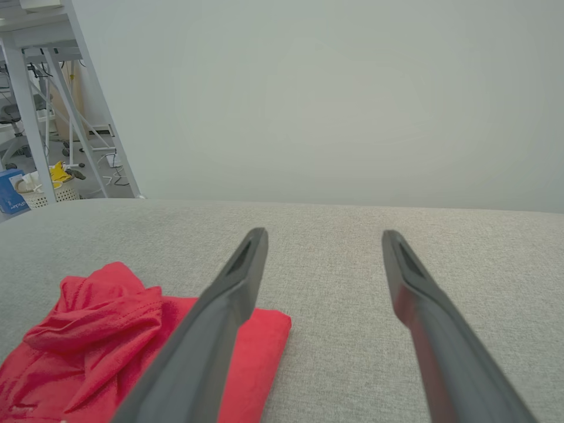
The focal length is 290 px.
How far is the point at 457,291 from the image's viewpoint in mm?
272

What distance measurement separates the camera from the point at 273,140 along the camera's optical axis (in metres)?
0.700

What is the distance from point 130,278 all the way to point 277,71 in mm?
503

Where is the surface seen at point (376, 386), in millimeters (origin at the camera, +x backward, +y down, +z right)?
(-207, 130, 70)

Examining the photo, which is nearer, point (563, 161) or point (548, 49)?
point (548, 49)

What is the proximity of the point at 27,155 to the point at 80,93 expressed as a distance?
0.722 meters

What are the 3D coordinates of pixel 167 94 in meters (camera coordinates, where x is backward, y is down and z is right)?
(-0.741, -0.288, -0.281)

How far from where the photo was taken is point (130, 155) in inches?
34.98

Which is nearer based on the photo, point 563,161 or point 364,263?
point 364,263

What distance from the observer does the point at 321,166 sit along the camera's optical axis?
68.7 cm

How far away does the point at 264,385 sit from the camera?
7.92 inches

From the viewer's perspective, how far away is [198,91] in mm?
707

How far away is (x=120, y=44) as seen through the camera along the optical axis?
2.364 feet

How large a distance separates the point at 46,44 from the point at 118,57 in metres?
0.528

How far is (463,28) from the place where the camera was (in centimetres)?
47.0

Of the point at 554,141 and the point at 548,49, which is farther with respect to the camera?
the point at 554,141

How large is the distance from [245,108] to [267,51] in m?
0.132

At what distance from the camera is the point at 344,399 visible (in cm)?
20.4

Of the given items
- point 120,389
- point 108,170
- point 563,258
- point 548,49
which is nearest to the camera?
point 120,389

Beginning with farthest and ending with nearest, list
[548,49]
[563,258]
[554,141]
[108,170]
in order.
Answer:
[108,170] > [554,141] > [548,49] > [563,258]

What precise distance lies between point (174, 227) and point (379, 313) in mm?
328

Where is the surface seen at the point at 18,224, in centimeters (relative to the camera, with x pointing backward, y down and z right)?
(-56.0, 2.3, -47.8)

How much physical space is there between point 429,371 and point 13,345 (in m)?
0.380
